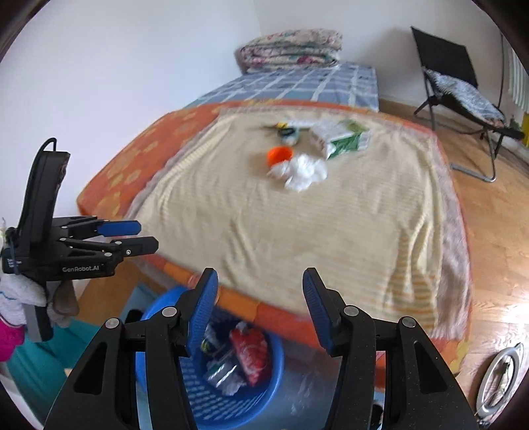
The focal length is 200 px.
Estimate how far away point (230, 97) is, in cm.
86.4
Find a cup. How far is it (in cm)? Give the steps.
Pixel: (279, 154)
Edges: (266, 159), (292, 149)
Apparent size = sqrt((292 - 266)^2 + (159 - 149)^2) = 28 px
True size ≈ 4.9 cm
Depth = focal length * true size / apparent size = 200 * 4.9 / 28 = 35.0 cm
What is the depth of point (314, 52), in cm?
98.2
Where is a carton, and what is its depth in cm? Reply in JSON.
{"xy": [340, 137], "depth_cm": 32.3}
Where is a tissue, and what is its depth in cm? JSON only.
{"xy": [303, 172], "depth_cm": 29.6}
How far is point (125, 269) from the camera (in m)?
0.694
